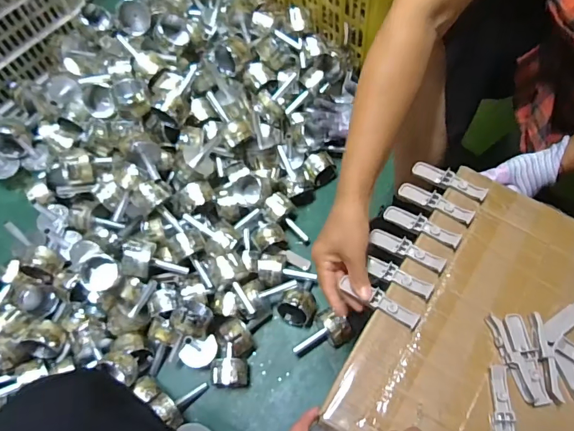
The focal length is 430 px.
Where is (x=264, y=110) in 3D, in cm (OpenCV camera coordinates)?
(-3.9, -20.0, 89.0)

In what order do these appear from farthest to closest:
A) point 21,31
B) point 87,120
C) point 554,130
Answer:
1. point 21,31
2. point 87,120
3. point 554,130

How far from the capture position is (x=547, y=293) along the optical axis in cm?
48.3

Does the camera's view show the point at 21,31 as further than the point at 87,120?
Yes

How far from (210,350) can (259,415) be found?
14.1cm

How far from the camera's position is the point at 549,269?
1.642 ft

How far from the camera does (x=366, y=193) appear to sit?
1.608 feet

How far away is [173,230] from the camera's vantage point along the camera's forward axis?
79.5cm

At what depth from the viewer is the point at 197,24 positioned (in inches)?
37.98

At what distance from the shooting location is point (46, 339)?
73.6 centimetres

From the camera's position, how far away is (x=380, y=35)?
501 mm

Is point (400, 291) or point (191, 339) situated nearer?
point (400, 291)

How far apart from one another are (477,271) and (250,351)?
1.416ft

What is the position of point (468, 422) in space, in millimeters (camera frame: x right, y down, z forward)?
(193, 219, 420)

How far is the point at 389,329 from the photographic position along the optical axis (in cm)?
47.3

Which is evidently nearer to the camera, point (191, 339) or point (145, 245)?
point (191, 339)

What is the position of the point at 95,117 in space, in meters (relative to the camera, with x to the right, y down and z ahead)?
(-0.350, -0.173, 0.855)

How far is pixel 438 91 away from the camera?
1.961ft

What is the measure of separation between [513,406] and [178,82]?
74.5cm

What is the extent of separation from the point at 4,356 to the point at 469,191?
76.1 centimetres

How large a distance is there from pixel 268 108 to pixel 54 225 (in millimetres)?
457

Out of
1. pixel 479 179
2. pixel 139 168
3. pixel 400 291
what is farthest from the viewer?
pixel 139 168

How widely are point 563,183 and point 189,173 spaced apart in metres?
0.809
